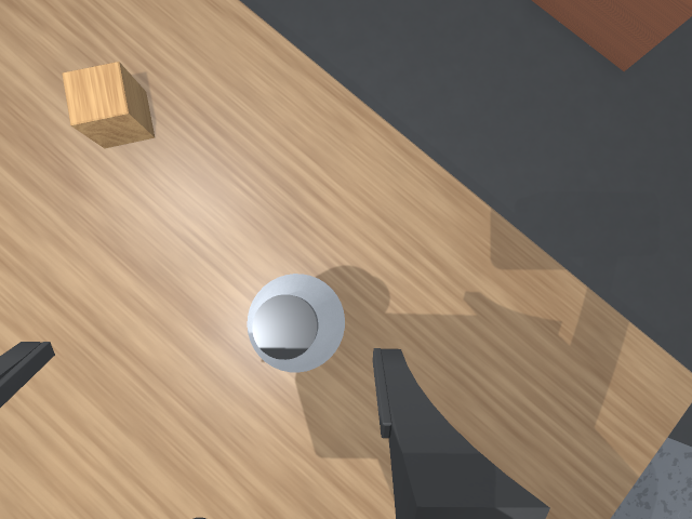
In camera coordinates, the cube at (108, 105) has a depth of 30.8 centimetres.
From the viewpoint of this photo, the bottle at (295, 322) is 17.6 centimetres away.
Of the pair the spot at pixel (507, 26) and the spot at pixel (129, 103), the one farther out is the spot at pixel (507, 26).
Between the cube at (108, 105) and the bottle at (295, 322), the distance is 26.5 centimetres.
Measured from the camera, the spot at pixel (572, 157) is 130.0 centimetres away.
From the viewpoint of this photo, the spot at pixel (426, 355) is 33.5 centimetres away.
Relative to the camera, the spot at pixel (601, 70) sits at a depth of 134.2 centimetres.
